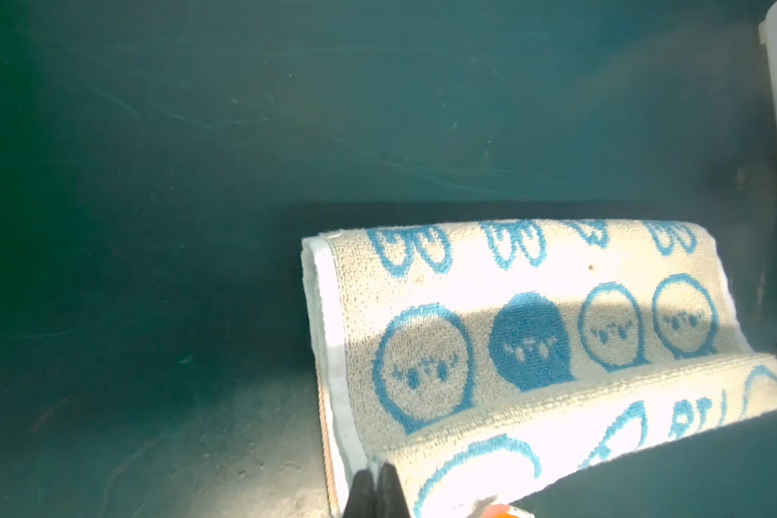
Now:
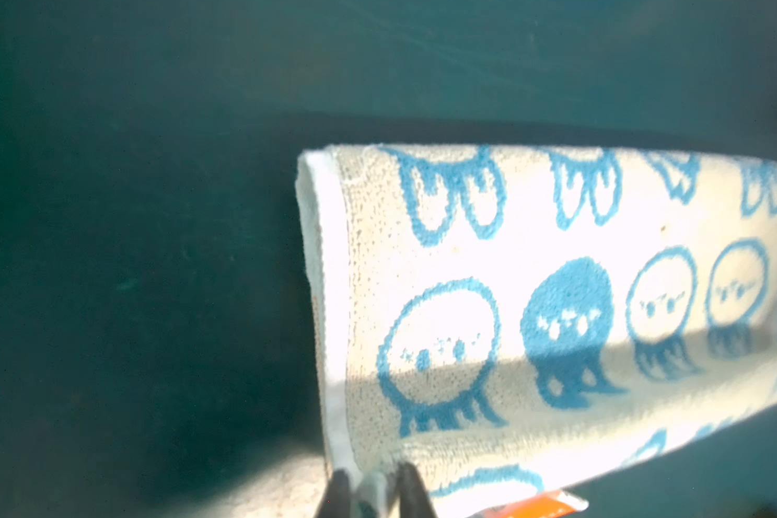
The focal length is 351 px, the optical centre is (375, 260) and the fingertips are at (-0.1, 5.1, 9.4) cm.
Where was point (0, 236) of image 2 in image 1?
[102, 330]
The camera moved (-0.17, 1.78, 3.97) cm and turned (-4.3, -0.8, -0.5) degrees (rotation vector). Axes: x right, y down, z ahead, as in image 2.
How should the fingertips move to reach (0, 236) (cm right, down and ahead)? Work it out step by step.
Match in image 1: (102, 330)
Lens distortion: small
Without the rotation = (102, 330) rotated by (4.3, 0.8, 0.5) degrees = (112, 300)
Disparity in x = 112 - 0 = 112 px
Pixels from centre = 112 - 375 = -263 px
Depth = (focal length * move right - pixels from centre * move ahead) / disparity = (351 * (-0.17) - (-263) * 3.97) / 112 = (-59.67 - (-1044.11)) / 112 = 984.44 / 112 = 8.8 cm
Right of the camera = (x - centre x) * depth / focal length = (0 - 375) * 8.8 / 351 = -9.4 cm
Down from the camera = (y - centre y) * depth / focal length = (236 - 260) * 8.8 / 351 = -0.6 cm
Offset = (right, down, depth) - fingertips = (-9.4, -0.6, 8.8) - (-0.1, 5.1, 9.4) = (-9.3, -5.7, -0.6) cm
Between the fingers? no
